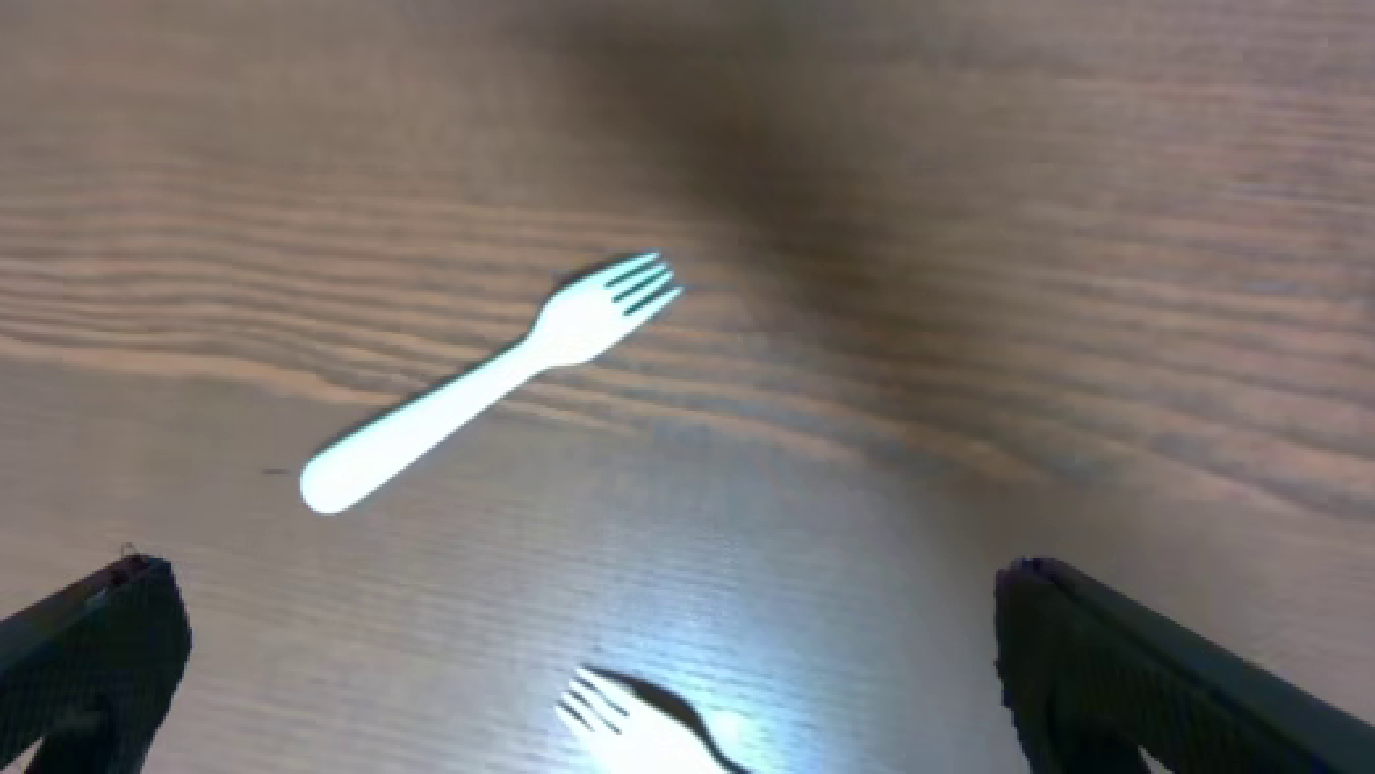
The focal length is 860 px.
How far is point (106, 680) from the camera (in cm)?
8.6
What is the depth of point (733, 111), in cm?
32.1
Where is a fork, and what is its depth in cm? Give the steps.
Pixel: (601, 309)
Endpoints: (302, 491), (671, 266)
Size in pixels = √((671 - 302)² + (491 - 266)²) = 432 px
Physical size ≈ 16.3 cm
Depth = focal length × physical size / size in pixels = 860 × 16.3 / 432 = 32.4 cm
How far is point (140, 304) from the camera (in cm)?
34.9
